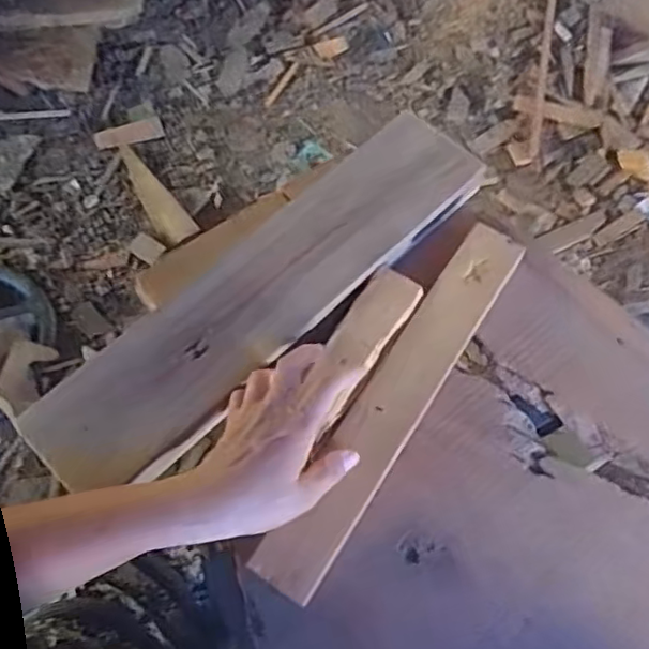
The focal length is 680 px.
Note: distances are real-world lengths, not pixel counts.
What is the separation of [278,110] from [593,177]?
766 millimetres

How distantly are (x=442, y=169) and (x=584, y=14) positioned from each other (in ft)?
4.894

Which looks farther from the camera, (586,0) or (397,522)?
(586,0)

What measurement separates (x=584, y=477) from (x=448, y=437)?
110mm

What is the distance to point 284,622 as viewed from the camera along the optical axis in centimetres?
47.9

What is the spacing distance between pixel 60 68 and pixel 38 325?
761 mm

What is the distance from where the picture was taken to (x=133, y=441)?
51.2 cm

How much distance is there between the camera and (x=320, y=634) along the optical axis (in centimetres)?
47.5

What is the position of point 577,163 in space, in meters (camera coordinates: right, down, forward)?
(0.591, -0.376, 1.596)

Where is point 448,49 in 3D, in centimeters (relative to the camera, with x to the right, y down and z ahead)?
(32.4, -71.9, 179.4)

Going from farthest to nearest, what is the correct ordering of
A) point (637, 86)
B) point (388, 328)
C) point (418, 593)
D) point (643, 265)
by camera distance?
1. point (637, 86)
2. point (643, 265)
3. point (388, 328)
4. point (418, 593)

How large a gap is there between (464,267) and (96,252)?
115.5 centimetres

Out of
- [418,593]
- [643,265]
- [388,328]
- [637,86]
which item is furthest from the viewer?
[637,86]

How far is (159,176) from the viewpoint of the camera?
1608mm

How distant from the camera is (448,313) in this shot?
57.9 centimetres

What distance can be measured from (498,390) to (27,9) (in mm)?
1685

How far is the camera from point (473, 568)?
504mm

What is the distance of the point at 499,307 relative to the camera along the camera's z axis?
59.0cm

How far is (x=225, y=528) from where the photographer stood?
0.450 metres

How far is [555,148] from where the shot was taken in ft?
5.354

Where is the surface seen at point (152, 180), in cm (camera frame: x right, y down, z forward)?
(-40.3, -33.8, 160.6)

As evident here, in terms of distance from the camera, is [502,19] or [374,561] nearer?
[374,561]
